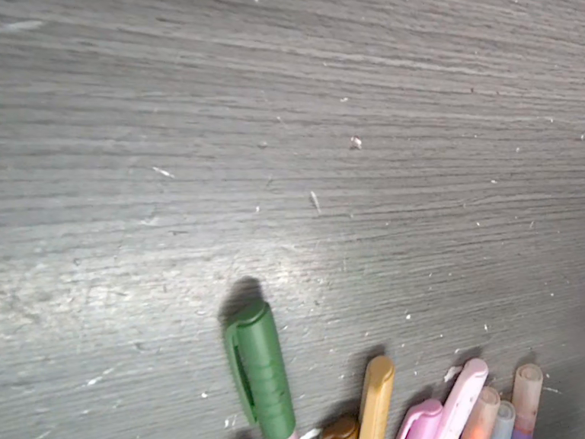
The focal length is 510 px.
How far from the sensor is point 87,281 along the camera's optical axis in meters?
0.183

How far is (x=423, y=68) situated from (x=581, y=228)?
0.432ft

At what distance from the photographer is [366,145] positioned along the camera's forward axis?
0.189 m

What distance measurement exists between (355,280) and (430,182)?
0.158ft

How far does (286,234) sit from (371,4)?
0.080 m

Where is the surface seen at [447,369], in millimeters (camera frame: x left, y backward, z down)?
(-78, -251, 72)

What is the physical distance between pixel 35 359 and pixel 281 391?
7.5cm

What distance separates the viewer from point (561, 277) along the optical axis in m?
0.252

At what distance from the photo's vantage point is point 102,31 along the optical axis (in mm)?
157

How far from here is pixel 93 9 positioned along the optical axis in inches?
6.08

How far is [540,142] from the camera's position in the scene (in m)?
0.211

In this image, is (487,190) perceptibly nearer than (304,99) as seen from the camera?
No

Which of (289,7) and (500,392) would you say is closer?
(289,7)

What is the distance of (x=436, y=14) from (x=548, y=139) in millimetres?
82

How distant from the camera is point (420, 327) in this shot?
9.18 inches

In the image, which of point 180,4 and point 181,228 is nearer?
point 180,4

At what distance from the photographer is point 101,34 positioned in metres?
0.157

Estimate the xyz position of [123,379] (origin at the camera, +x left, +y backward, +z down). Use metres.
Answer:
(0.052, -0.200, 0.050)

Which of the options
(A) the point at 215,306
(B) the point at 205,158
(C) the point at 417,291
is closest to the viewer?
(B) the point at 205,158

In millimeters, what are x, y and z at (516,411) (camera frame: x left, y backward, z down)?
(-124, -269, 103)

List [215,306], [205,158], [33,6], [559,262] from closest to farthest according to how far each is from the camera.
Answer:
[33,6]
[205,158]
[215,306]
[559,262]

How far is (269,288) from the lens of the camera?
0.202 metres

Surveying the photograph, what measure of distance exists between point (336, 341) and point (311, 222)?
55 mm
